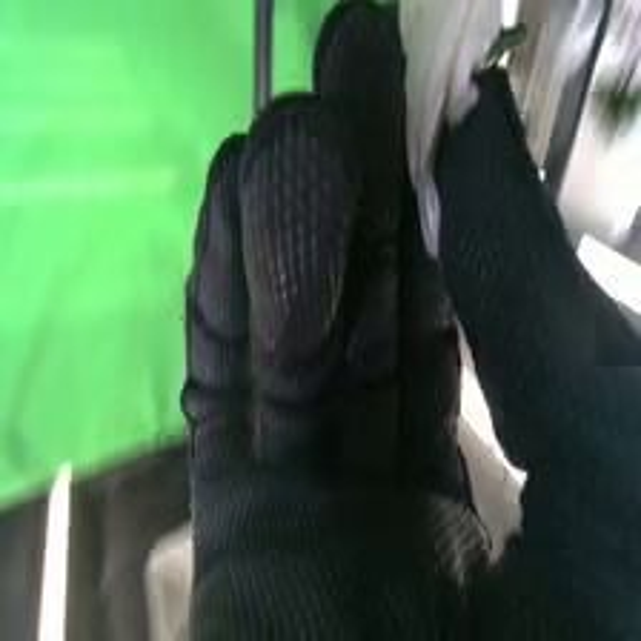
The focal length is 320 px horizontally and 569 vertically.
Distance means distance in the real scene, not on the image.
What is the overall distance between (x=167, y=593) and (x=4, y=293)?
7.773ft

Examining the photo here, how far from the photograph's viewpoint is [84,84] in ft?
2.870

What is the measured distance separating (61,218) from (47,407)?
372mm

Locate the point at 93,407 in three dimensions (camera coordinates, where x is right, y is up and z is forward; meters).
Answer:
(-0.805, -0.176, 1.120)

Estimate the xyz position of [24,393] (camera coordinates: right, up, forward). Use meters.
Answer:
(-0.922, -0.130, 0.988)

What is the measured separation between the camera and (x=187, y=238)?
1.151 metres

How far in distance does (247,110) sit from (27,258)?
696mm

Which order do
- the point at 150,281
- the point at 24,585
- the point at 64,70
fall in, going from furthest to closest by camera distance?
the point at 24,585 → the point at 150,281 → the point at 64,70

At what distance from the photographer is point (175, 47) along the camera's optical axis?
978 millimetres

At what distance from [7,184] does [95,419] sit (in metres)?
0.498

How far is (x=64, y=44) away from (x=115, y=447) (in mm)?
783

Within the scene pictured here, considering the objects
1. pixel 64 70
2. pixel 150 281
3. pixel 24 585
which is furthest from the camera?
pixel 24 585

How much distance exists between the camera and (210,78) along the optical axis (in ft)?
3.467

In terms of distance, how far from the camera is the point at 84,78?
2.859 ft

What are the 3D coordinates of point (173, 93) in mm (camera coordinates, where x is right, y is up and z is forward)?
(-471, 397, 1005)

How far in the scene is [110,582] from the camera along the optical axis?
263.5 centimetres

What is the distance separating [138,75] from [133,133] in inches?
3.78

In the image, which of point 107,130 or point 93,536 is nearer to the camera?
point 107,130

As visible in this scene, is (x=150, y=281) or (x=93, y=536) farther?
(x=93, y=536)

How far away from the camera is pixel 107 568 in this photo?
262.7 cm

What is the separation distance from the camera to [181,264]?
1.162 m

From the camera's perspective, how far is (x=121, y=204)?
1.001m

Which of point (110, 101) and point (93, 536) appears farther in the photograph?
point (93, 536)
